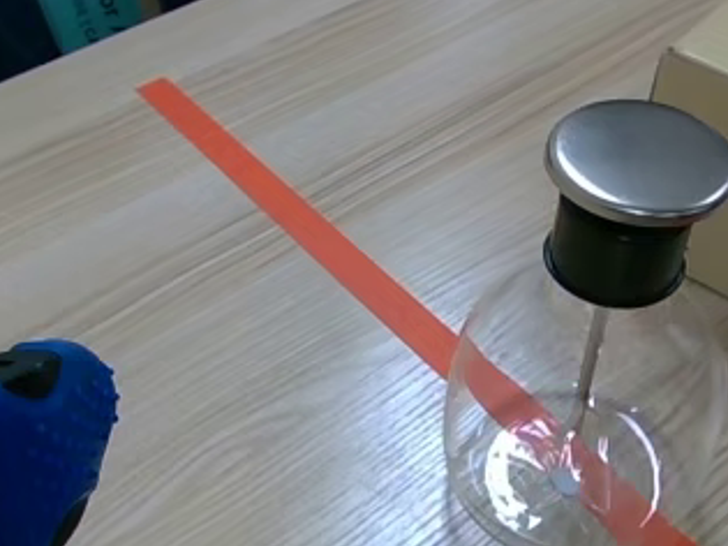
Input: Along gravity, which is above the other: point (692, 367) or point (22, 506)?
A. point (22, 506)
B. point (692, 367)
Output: A. point (22, 506)
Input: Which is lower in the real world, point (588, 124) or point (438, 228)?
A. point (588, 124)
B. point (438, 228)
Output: B. point (438, 228)
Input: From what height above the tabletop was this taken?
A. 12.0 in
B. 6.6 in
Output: A. 12.0 in
